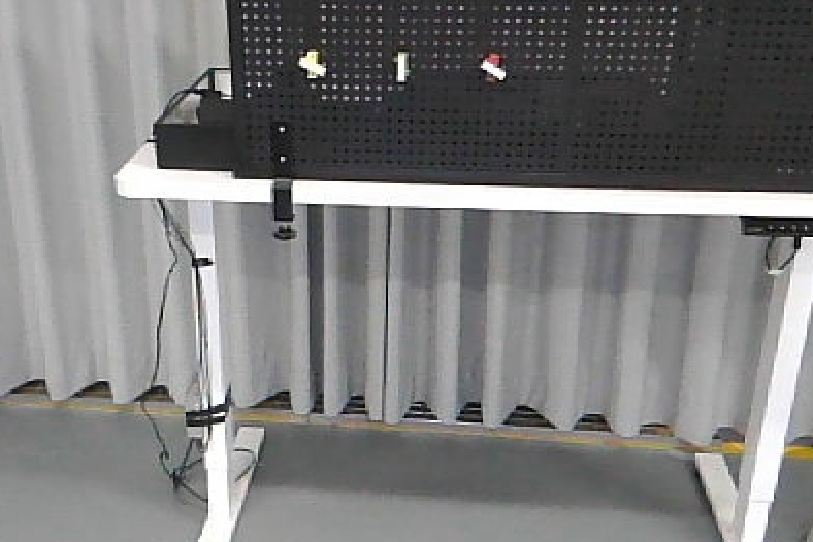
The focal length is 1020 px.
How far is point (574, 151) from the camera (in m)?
1.456
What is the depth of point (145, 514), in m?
2.197
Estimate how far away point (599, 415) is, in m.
2.405
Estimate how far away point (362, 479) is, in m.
2.267
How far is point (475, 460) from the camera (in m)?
2.360
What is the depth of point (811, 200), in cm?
143.3
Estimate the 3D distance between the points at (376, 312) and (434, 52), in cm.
96.9
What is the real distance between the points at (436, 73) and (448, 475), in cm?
112.2
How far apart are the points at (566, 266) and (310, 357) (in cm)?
61.8
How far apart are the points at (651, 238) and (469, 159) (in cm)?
84.3
